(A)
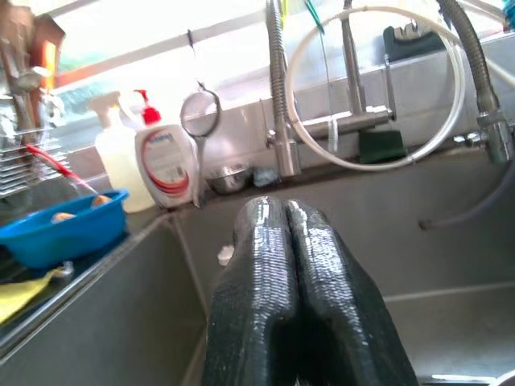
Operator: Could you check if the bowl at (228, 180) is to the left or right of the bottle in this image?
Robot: right
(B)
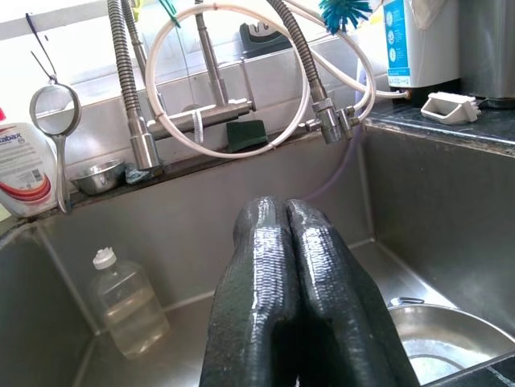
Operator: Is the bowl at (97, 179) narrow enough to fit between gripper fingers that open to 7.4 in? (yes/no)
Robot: yes
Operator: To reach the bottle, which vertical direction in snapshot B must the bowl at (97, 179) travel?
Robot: down
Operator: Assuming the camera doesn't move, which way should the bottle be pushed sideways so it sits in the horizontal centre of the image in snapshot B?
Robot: right
